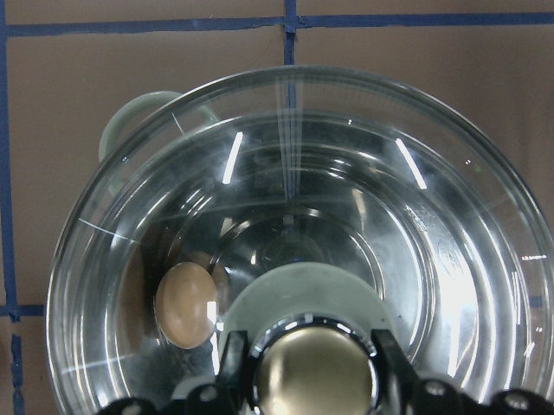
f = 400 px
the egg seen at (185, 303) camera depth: 26.5 centimeters.
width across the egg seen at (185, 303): 4.2 centimeters.
